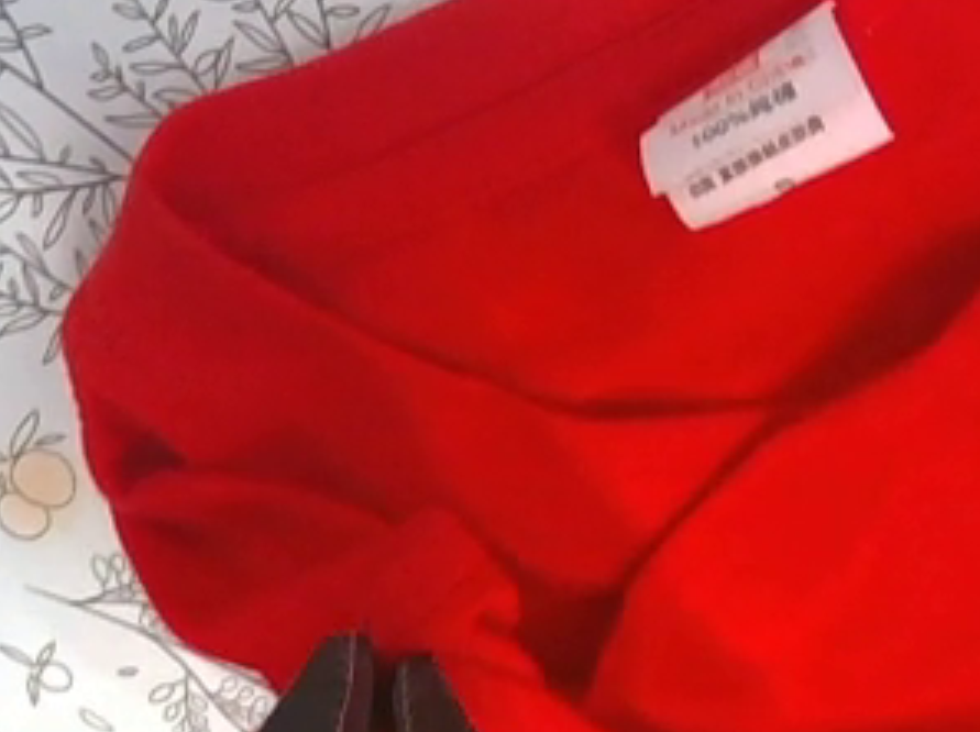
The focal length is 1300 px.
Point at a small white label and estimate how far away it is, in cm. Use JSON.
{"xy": [777, 123], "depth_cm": 16.4}
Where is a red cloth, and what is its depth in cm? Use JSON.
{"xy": [975, 519], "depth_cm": 19.7}
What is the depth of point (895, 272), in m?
0.182
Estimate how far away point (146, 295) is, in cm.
17.7
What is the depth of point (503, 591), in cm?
19.9
